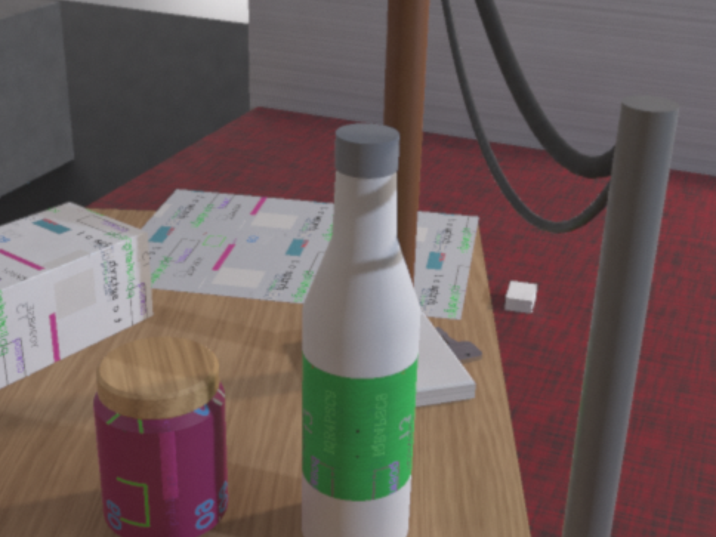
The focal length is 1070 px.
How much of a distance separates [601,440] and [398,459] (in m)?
0.137

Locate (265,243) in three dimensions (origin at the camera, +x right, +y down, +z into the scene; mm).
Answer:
(-81, -22, 944)

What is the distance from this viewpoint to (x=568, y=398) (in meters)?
0.728

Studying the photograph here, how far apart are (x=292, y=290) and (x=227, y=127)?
425mm

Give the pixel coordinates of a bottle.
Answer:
(360, 361)

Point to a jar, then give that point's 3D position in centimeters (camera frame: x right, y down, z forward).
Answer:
[161, 440], at (-10.0, 8.7, 54.6)

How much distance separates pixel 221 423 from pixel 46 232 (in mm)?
281

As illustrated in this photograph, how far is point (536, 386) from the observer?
2.430ft

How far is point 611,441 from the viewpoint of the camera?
45.1 centimetres

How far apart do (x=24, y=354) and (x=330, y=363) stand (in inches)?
11.55

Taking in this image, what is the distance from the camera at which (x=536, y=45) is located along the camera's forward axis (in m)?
1.156

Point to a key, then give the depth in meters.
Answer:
[460, 348], 0.777 meters

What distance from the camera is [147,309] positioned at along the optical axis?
81.1 cm

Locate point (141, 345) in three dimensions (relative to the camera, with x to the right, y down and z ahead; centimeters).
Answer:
(-11.7, 4.2, 58.3)

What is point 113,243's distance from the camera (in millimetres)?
767

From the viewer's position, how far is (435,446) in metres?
0.672

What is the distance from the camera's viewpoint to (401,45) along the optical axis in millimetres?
643
